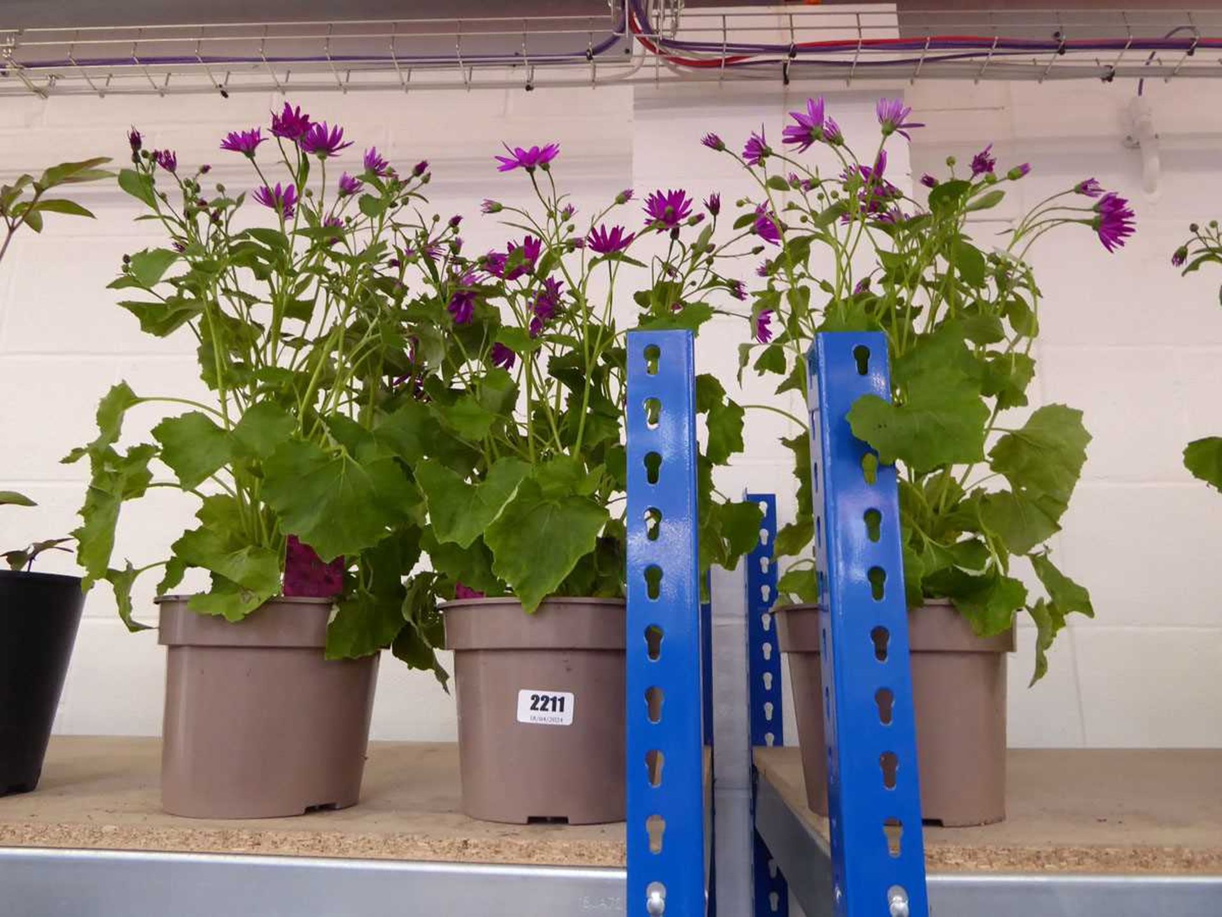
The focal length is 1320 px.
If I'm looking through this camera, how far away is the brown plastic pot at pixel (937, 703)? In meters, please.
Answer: 0.968 meters
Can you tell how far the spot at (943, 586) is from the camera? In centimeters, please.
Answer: 100.0 centimeters
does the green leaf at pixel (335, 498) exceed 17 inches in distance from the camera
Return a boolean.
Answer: true
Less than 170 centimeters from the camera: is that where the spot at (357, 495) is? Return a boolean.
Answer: true
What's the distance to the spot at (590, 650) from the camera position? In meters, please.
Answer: 0.994 meters
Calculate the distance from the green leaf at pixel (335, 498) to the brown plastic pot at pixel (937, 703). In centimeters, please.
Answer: 47.2 centimeters
